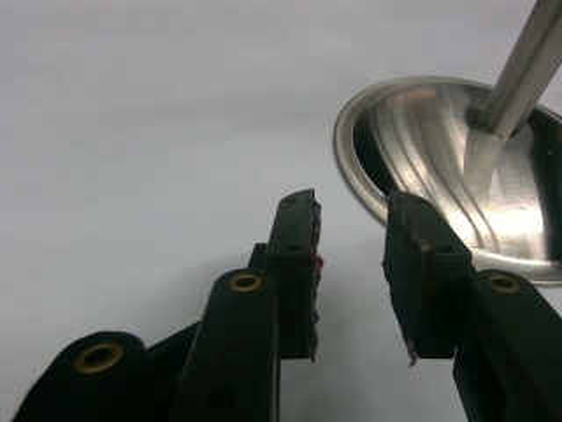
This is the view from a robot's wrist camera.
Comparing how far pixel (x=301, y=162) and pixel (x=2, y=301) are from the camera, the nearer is pixel (x=2, y=301).
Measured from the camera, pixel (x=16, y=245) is 14.1 cm away.
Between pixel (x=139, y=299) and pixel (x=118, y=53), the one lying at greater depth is pixel (x=118, y=53).
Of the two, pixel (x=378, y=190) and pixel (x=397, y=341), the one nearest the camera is pixel (x=397, y=341).
